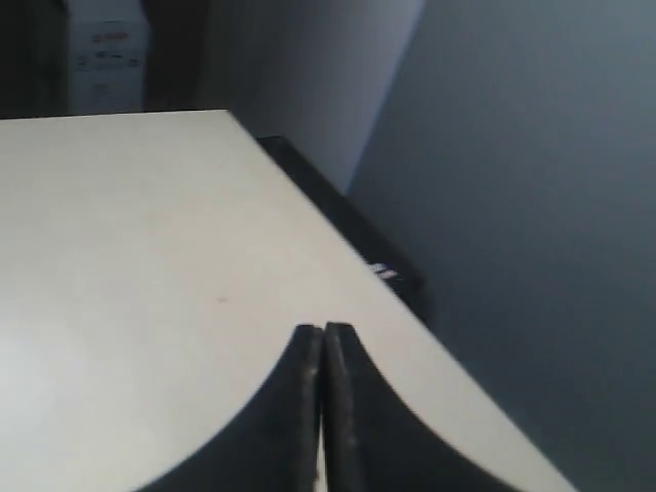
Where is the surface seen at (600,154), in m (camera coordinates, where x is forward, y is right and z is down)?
(0.685, 0.367, -0.095)

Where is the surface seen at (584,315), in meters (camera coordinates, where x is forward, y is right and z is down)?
(0.724, 0.367, 0.128)

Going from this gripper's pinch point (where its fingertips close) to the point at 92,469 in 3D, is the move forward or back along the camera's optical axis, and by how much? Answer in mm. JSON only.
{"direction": "forward", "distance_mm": 255}

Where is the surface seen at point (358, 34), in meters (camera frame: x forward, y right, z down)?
(1.081, 0.067, -0.407)

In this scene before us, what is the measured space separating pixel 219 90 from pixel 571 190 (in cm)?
128.0

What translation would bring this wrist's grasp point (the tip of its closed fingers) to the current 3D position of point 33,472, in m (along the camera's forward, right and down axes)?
(0.244, -0.209, 0.145)

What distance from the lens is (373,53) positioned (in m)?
1.04

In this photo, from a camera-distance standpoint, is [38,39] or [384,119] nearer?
[384,119]

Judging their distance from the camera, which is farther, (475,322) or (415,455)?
(475,322)

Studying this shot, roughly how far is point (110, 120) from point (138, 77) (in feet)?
2.82

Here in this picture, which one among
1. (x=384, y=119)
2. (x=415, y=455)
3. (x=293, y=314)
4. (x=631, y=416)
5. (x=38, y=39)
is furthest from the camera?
(x=38, y=39)

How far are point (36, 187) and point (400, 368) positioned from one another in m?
0.47

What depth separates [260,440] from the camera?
0.07m

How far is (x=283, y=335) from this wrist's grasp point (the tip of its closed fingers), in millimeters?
410

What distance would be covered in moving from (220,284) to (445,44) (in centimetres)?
59.6

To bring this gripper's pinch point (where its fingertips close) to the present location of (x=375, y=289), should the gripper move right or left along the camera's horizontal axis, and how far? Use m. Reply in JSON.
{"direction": "right", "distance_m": 0.060}

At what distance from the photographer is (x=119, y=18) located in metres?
1.38

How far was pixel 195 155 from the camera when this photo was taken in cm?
74.6

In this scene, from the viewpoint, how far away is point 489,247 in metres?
0.85

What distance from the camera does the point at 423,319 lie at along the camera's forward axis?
100.1 cm

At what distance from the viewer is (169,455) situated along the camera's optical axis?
0.40m

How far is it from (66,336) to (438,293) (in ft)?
2.22

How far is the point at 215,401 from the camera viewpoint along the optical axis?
444 millimetres

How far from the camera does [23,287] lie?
484 mm

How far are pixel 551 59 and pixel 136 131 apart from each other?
2.003 feet

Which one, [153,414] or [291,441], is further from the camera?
[153,414]

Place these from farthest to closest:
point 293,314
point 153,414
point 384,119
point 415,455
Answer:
1. point 384,119
2. point 293,314
3. point 153,414
4. point 415,455
